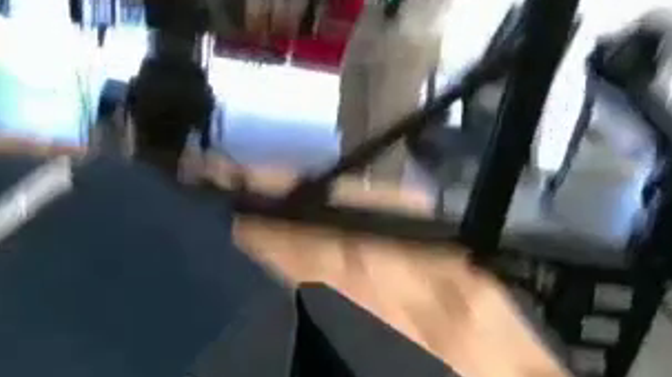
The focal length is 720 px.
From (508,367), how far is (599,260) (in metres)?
0.298

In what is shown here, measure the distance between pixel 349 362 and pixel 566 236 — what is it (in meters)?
0.810

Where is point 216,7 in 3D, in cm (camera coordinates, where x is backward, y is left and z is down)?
(-51.3, 8.8, -13.0)

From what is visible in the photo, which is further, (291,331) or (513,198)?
(513,198)

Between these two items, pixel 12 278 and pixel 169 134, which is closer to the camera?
pixel 12 278

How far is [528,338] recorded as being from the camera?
0.651 meters

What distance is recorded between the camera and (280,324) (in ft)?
0.285

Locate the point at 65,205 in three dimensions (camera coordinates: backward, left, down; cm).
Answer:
(-41.9, 16.5, 1.0)

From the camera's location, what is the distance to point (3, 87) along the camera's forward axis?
3772 mm

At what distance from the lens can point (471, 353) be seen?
23.72 inches

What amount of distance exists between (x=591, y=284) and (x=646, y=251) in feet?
0.242

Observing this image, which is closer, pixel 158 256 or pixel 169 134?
pixel 158 256

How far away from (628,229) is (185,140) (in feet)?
1.754

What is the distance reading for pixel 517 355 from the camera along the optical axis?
62.1 cm

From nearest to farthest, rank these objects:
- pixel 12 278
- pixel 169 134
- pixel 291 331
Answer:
1. pixel 291 331
2. pixel 12 278
3. pixel 169 134

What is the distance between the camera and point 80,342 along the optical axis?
1.111ft

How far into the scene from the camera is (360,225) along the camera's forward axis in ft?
2.620

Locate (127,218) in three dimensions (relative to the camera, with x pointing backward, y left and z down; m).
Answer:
(-0.418, 0.125, 0.018)

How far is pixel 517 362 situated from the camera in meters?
0.609

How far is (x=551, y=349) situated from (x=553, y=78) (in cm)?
26.7

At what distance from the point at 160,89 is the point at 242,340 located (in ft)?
2.078

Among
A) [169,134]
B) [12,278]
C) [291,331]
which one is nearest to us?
[291,331]

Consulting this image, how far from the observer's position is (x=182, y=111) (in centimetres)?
70.2
